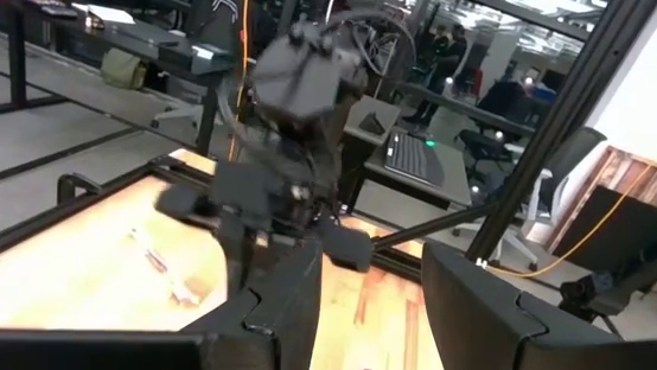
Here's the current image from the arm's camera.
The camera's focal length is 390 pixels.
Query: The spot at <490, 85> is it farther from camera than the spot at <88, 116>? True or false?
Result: True.
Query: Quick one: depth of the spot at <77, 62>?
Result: 12.3 ft from the camera.
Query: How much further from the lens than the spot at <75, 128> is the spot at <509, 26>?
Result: Estimated 2.1 ft.
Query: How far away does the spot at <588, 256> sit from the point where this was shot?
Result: Maybe 10.7 ft.
